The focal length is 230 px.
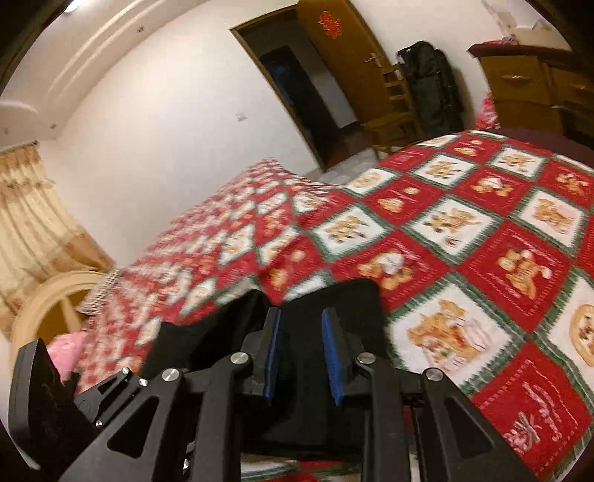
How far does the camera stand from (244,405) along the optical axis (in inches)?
2.50

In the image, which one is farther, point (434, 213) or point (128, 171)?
point (128, 171)

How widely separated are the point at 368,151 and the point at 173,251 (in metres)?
2.426

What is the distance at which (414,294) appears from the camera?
17.6cm

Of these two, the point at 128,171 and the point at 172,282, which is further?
the point at 128,171

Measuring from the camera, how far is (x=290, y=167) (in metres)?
2.357

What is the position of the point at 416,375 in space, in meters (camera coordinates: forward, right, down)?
(0.067, 0.043, 0.044)

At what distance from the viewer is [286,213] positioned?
0.481 m

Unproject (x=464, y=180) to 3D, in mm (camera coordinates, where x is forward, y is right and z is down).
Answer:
(244, 230, -106)

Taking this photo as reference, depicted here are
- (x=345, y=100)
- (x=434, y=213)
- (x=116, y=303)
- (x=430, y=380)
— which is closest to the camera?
(x=430, y=380)

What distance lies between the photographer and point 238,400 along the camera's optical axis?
0.197 feet

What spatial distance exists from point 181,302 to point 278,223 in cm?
27.0

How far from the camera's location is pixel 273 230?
1.462 feet

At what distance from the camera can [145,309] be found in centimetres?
54.3

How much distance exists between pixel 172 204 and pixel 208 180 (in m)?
0.469

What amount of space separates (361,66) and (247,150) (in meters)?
1.462

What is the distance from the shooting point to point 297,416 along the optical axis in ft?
0.393

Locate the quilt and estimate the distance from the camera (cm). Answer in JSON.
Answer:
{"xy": [482, 260], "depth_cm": 15.6}
